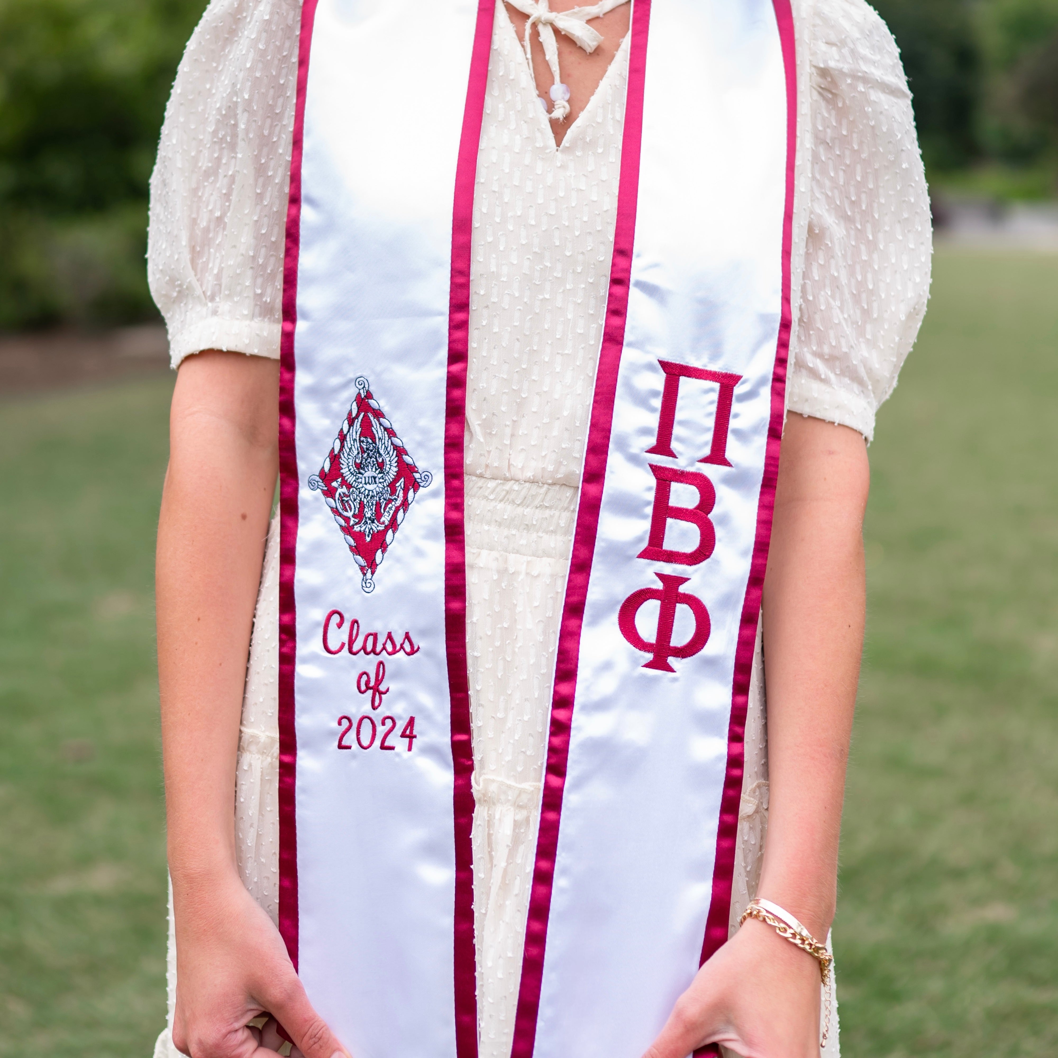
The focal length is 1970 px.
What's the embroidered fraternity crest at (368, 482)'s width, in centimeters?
approximately 7.6 cm
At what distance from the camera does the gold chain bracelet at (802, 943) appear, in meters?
approximately 1.127 m
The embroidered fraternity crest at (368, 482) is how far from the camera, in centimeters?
approximately 122.6 cm
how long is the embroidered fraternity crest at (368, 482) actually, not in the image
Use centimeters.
approximately 13.2 cm
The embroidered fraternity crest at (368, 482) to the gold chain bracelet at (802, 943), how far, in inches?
approximately 15.1 in
